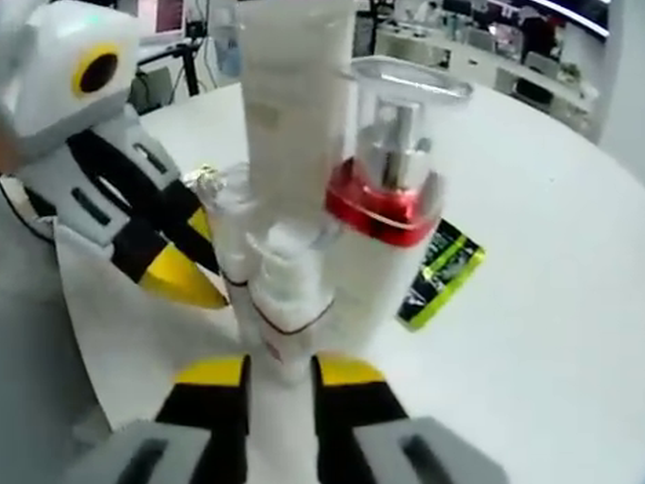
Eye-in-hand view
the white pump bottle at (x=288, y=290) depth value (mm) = 95
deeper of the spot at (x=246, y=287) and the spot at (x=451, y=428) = spot at (x=451, y=428)
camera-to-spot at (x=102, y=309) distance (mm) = 185
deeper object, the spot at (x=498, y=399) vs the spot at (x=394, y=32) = spot at (x=394, y=32)
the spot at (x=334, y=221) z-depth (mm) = 96
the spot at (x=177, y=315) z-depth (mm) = 193
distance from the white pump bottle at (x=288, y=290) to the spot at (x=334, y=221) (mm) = 27
